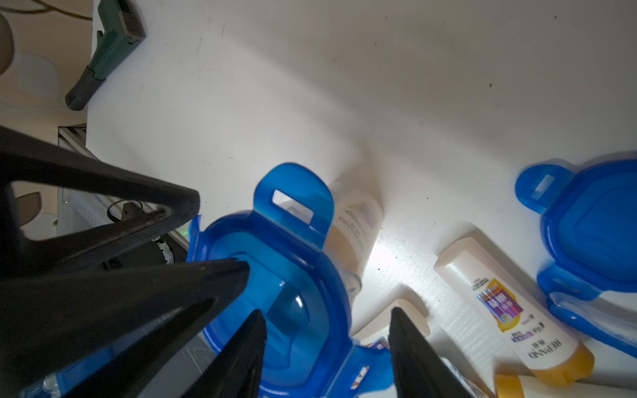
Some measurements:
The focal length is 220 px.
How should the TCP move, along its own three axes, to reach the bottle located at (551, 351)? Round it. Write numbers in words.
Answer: seventeen centimetres right, eight centimetres down and four centimetres forward
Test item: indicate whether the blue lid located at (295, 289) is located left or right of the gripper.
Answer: left
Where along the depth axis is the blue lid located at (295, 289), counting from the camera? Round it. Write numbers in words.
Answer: nine centimetres
